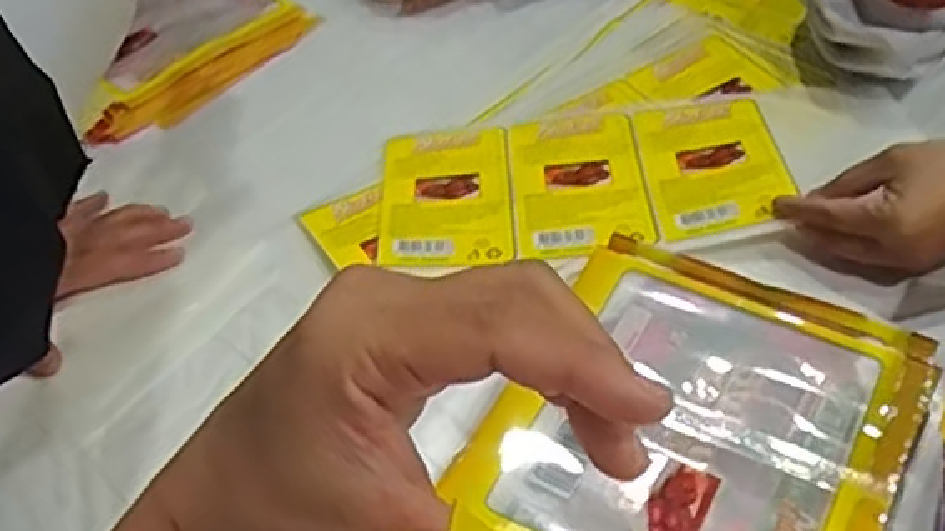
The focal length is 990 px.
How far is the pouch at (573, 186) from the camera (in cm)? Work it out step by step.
Endpoints: (511, 186), (644, 186)
True span ≈ 8.5 cm
Apparent span = 644 - 511 = 133 px
Depth = focal length · true span / apparent span = 990 · 8.5 / 133 = 63.3 cm
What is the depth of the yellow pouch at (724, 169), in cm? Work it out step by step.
Endpoints: (648, 192), (784, 158)
True span ≈ 8.9 cm
Apparent span = √((784 - 648)² + (192 - 158)²) = 140 px
Depth = focal length · true span / apparent span = 990 · 8.9 / 140 = 62.9 cm
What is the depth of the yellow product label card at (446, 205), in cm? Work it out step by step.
Endpoints: (446, 130), (446, 267)
True span ≈ 8.8 cm
Apparent span = 267 - 130 = 137 px
Depth = focal length · true span / apparent span = 990 · 8.8 / 137 = 63.6 cm
